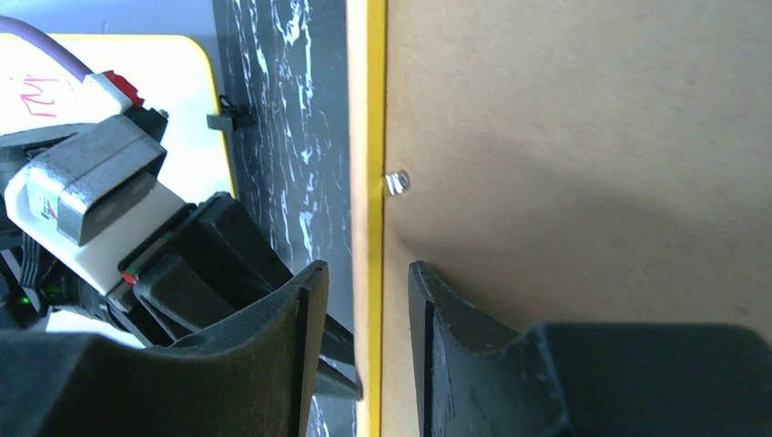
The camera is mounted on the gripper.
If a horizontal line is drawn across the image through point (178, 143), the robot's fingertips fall below it.
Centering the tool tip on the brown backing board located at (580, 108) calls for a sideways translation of 50 mm right.
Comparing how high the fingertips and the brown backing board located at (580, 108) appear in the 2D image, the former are lower.
